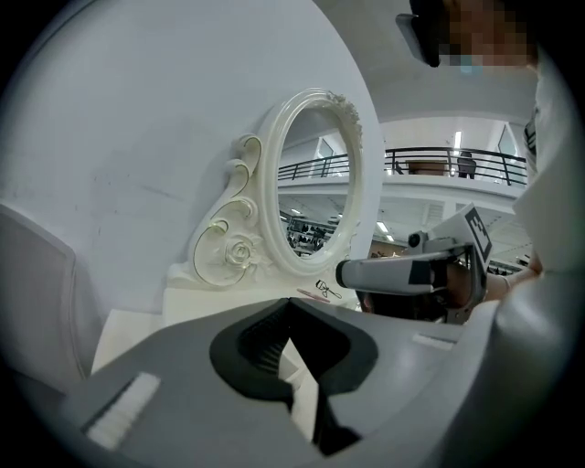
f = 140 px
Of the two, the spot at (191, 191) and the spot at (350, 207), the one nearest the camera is the spot at (191, 191).
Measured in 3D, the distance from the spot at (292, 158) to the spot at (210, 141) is 0.217 m.
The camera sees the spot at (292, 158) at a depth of 0.361 m.
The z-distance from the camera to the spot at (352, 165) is 0.584 m.
